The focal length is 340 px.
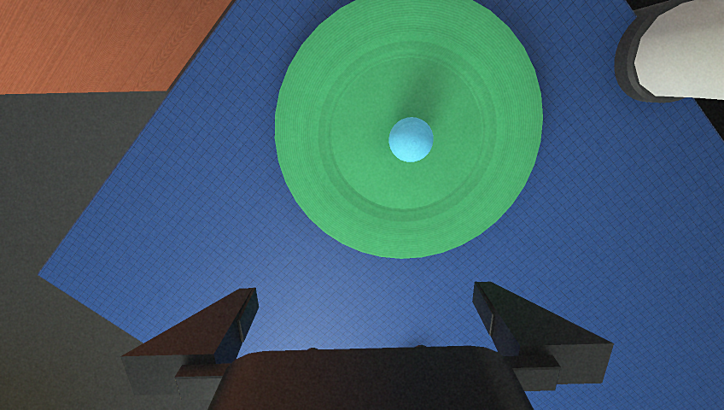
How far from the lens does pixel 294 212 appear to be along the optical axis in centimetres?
38.2

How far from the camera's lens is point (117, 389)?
1.484 meters

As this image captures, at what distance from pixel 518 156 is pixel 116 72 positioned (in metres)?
0.904

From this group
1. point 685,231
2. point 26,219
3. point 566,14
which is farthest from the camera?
point 26,219

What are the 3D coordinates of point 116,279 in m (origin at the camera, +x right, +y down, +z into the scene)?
(-0.298, 0.091, 0.411)

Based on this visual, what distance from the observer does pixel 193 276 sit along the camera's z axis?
40.9cm

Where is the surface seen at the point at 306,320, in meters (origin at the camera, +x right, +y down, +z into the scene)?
(-0.071, 0.147, 0.430)

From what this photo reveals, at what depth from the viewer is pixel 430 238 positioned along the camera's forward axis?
0.379 m

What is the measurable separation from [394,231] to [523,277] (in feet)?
0.562

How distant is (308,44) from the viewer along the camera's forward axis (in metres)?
0.313

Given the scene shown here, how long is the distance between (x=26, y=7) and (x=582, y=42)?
75.0 cm

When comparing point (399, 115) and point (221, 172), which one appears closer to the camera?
point (399, 115)

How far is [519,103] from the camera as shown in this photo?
0.331 m

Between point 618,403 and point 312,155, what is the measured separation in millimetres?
541

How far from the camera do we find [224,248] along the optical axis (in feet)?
1.302

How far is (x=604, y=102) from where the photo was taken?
342 millimetres

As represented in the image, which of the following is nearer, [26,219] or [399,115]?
[399,115]
